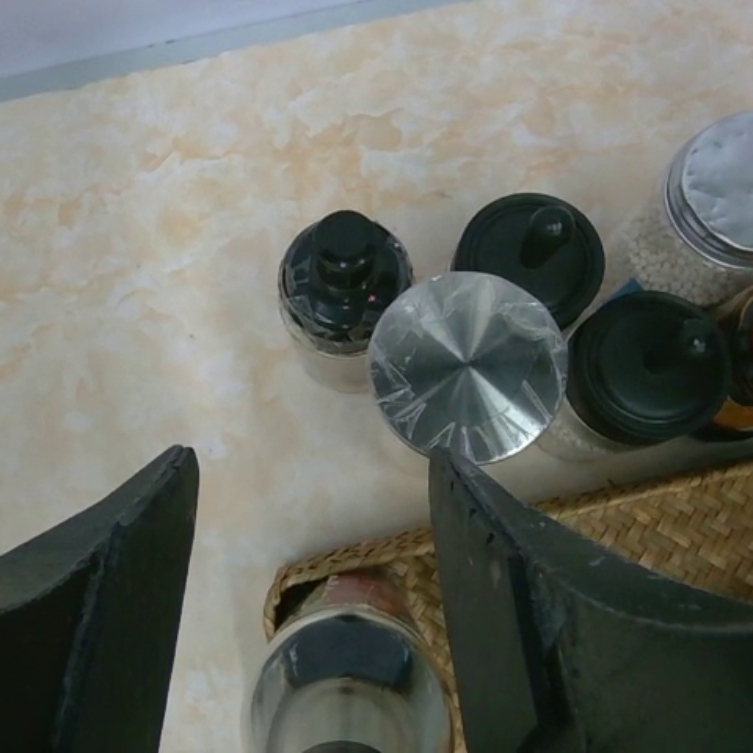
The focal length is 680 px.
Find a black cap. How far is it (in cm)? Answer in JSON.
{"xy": [532, 243], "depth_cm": 26.3}
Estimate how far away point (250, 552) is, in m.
0.380
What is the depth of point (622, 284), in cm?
29.6
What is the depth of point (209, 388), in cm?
40.0
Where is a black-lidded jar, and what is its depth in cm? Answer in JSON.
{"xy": [342, 278], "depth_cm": 27.2}
